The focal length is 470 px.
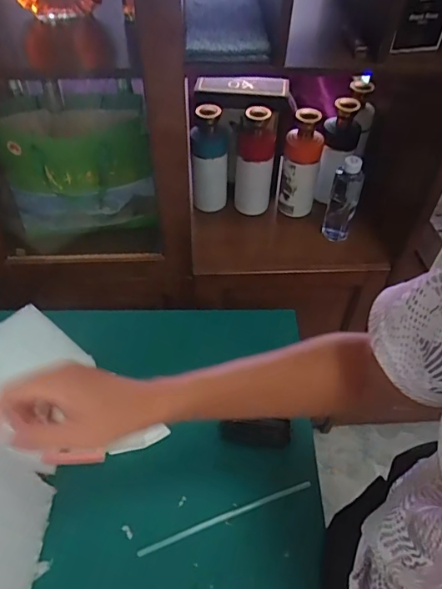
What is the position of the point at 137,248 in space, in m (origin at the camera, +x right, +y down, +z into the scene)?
(-0.178, -0.098, 0.993)

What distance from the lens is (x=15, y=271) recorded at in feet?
2.903

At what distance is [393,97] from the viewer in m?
0.936

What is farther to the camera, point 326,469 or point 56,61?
point 326,469

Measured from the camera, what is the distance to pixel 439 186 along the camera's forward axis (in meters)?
0.916

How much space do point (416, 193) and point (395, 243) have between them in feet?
0.412

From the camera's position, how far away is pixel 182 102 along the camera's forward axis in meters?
0.652

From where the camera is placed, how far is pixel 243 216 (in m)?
1.052

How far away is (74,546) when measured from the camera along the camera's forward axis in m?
0.659

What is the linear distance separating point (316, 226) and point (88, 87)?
0.548 meters

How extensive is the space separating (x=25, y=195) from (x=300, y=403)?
69.8cm

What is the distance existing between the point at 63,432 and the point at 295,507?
44.8 cm

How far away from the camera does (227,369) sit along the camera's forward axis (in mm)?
440

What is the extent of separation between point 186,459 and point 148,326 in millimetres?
276

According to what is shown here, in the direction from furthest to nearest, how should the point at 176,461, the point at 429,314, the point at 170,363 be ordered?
the point at 170,363 → the point at 176,461 → the point at 429,314

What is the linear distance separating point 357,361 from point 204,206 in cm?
69.3

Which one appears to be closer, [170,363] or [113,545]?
[113,545]

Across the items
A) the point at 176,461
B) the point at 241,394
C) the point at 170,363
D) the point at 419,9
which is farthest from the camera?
the point at 170,363

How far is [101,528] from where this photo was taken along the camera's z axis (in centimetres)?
67.6

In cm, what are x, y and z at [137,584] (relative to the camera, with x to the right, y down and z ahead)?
(-11.4, 39.6, 63.8)

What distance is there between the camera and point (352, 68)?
673mm

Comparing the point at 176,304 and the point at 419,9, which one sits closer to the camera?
the point at 419,9

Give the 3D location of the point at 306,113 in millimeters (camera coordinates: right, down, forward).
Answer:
(163, -343, 889)
